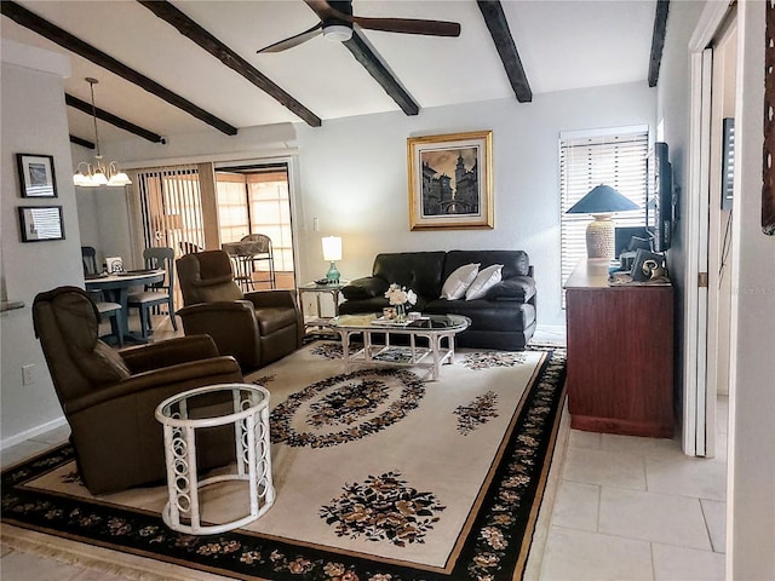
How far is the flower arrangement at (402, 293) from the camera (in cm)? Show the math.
Endpoints: (385, 294), (416, 294)
Physical size ~ 25.6 cm
Size in the image = 416 - 385 = 31 px
Focal length ~ 550 px
Depth = focal length * physical size / size in the image = 550 * 25.6 / 31 = 454.2 cm
